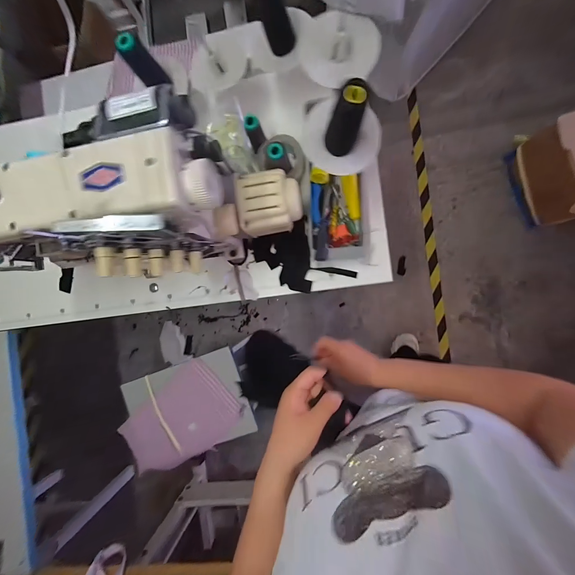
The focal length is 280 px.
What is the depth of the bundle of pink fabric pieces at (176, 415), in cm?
95.4
